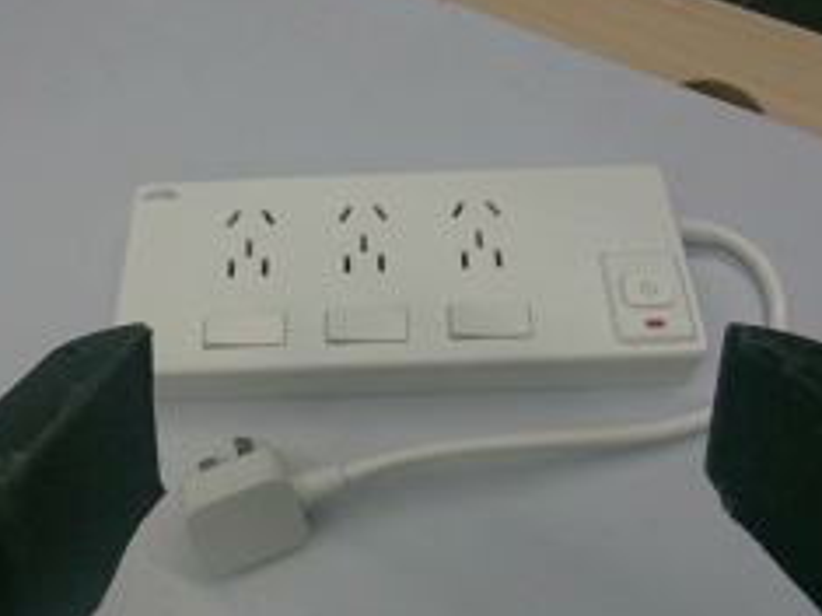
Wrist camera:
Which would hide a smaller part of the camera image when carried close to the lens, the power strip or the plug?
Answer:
The plug
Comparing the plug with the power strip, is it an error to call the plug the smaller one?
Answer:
No
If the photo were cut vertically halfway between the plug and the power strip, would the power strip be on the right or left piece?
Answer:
Right
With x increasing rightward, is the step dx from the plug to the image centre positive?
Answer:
Yes
